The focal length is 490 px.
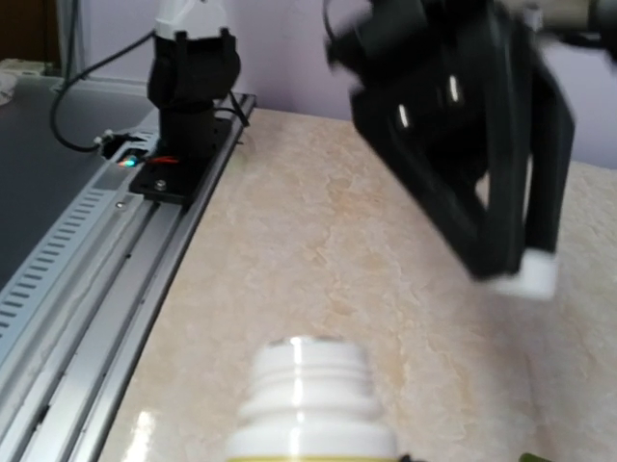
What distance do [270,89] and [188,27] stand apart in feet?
1.021

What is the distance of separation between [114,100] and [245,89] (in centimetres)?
20.0

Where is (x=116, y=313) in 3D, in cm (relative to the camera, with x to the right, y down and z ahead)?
(-14.4, 6.3, 36.1)

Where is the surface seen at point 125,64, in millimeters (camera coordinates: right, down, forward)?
(-277, -261, 719)

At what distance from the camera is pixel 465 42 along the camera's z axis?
150 mm

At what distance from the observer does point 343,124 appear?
698 mm

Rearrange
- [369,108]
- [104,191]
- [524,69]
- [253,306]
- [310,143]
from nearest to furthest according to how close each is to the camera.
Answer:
[524,69] → [369,108] → [253,306] → [104,191] → [310,143]

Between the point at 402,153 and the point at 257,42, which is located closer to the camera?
the point at 402,153

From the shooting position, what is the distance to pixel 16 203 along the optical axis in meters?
0.456

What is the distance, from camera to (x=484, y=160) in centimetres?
19.6

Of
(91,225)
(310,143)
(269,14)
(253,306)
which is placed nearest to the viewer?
(253,306)

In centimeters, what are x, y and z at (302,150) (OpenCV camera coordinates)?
(-0.2, -10.2, 61.5)

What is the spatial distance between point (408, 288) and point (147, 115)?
0.436 m

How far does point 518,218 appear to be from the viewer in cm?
14.3

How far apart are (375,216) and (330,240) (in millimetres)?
71

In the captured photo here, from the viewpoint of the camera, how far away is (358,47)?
169 millimetres

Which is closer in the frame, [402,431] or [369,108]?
[369,108]

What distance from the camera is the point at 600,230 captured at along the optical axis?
0.548 m

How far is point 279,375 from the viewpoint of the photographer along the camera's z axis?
0.086 meters

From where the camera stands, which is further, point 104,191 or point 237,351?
point 104,191

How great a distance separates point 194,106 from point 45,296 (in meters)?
0.250

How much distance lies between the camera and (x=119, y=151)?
562 mm

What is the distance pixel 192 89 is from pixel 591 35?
387mm
